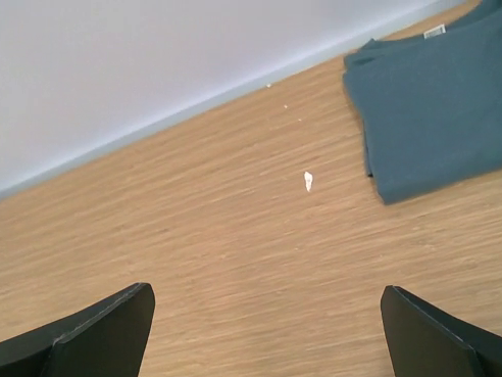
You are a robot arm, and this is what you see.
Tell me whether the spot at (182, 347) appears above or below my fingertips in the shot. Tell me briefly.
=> In the shot, the spot at (182, 347) is below the fingertips.
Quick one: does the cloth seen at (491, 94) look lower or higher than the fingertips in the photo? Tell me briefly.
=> The cloth seen at (491, 94) is higher in the photo.
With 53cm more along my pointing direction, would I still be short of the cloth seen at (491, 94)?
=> no
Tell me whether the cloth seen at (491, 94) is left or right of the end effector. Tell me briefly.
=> Aligning the TCP with the cloth seen at (491, 94) requires a shift to the right.
